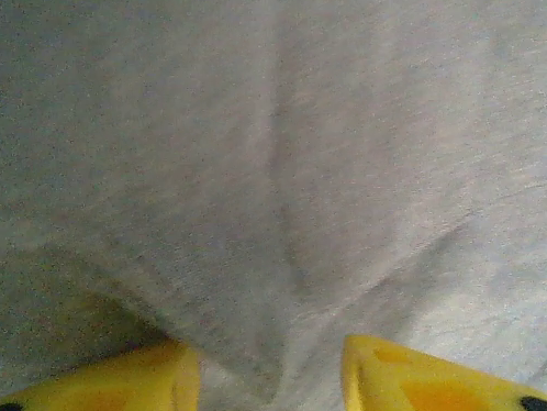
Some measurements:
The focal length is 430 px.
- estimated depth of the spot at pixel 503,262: 13.6 centimetres
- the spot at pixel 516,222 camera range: 13.1 centimetres
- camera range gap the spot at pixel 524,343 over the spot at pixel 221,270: 8.3 centimetres
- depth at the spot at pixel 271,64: 7.3 centimetres
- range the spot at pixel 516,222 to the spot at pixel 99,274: 11.8 centimetres
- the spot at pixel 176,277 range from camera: 8.4 centimetres
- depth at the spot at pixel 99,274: 7.5 centimetres
